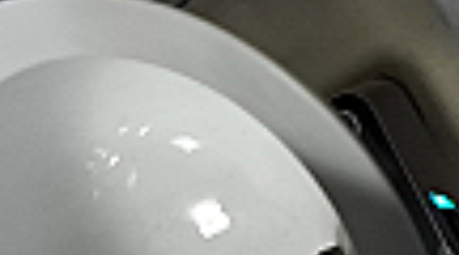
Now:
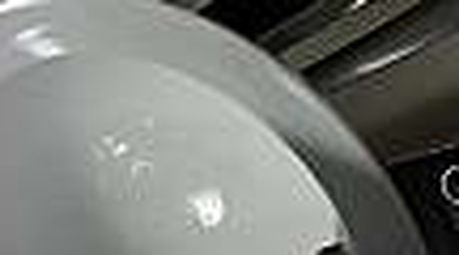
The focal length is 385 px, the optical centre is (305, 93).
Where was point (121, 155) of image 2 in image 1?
moved
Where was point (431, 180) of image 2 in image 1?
hidden
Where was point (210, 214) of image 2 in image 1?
moved
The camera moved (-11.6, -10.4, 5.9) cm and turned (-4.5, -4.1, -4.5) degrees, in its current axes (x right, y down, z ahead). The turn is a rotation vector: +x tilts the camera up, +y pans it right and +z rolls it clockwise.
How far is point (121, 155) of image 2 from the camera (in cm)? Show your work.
Same point in image 1: it moved, so can't triangulate
Estimated depth ~ 15.3 cm
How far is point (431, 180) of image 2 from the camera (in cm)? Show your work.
Same point in image 1: hidden, so can't triangulate
Estimated depth ~ 52.6 cm
